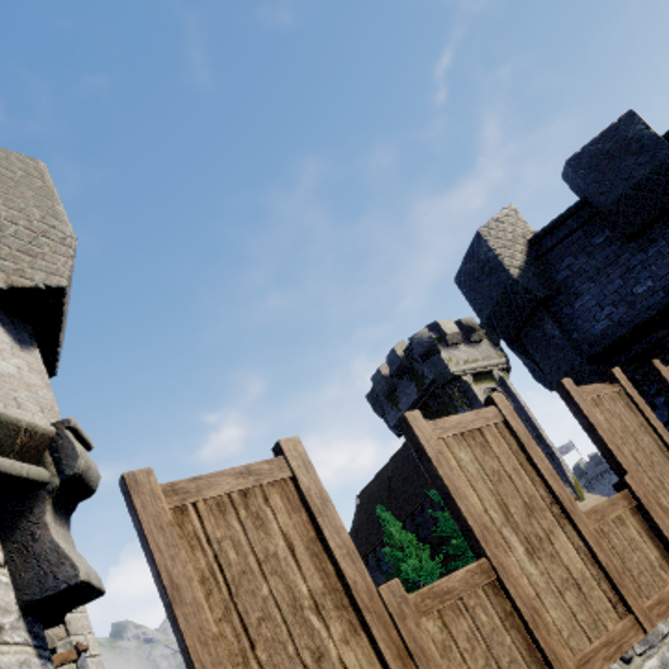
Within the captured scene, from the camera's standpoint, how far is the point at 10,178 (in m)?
6.44

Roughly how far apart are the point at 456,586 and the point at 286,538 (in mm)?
1153

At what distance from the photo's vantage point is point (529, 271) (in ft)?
35.0

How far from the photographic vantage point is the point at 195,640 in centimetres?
278

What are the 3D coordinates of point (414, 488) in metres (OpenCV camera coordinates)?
(5.73, 10.90, 40.15)

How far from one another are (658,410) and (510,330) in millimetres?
3019

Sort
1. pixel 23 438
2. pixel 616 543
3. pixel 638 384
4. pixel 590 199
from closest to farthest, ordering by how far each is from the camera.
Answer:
1. pixel 616 543
2. pixel 23 438
3. pixel 638 384
4. pixel 590 199

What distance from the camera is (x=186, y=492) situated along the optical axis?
3328 mm

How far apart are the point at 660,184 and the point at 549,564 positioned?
26.5ft

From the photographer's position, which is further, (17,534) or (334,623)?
(17,534)

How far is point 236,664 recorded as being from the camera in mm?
2802

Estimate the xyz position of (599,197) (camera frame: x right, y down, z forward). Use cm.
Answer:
(459, -230, 1012)

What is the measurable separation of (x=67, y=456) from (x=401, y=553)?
28735mm

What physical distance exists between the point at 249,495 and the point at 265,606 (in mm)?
666

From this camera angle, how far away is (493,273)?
10.9 metres

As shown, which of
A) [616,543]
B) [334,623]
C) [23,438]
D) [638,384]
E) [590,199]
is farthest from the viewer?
[590,199]

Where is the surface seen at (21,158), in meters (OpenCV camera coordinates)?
(-3.09, -1.70, 6.71)

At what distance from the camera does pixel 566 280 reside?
415 inches

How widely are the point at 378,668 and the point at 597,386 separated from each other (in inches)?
158

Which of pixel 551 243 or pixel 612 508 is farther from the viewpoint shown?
pixel 551 243

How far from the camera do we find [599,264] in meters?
10.3

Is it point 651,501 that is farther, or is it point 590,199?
point 590,199

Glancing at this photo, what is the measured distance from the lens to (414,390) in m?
38.1
